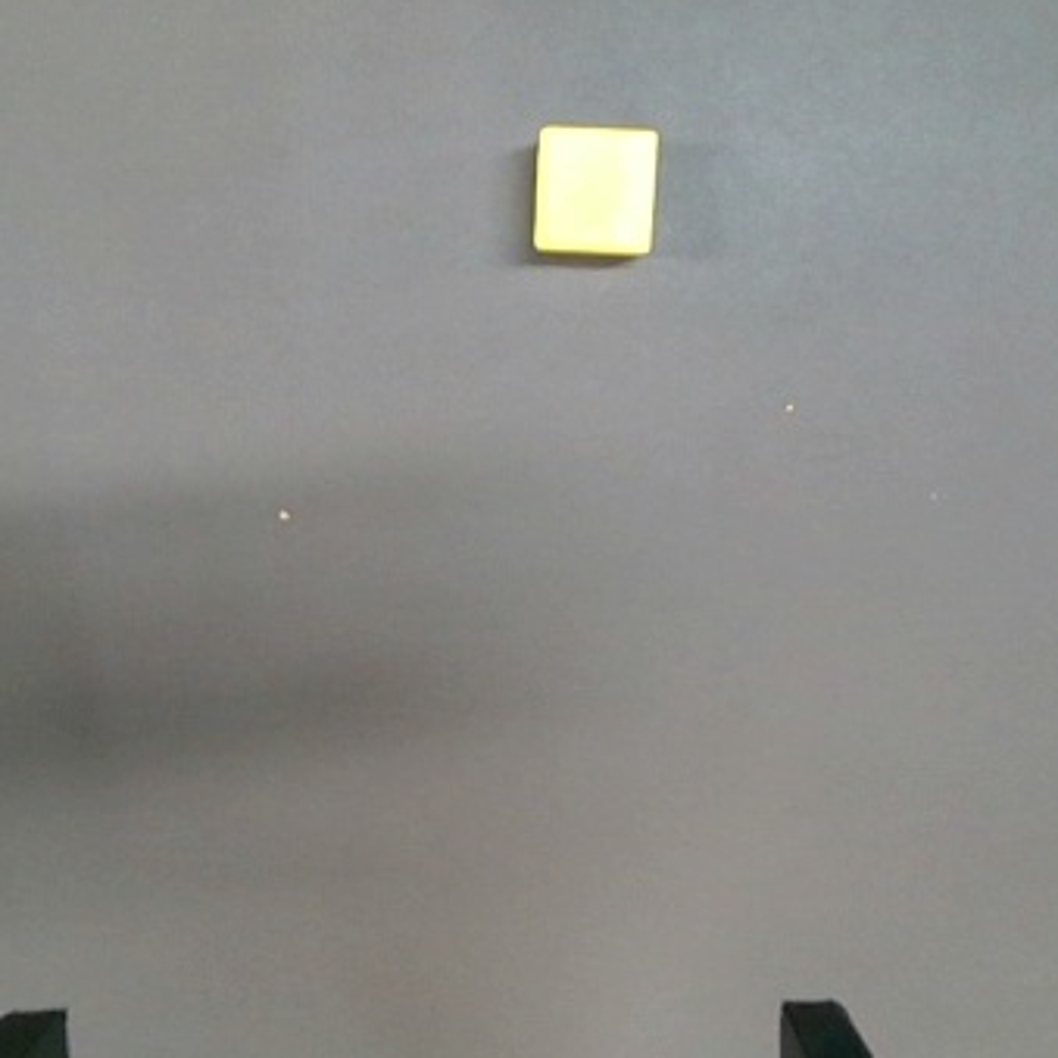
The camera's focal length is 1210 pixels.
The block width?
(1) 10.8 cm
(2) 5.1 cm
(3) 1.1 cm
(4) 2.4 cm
(2)
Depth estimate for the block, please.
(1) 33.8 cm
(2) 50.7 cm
(2)
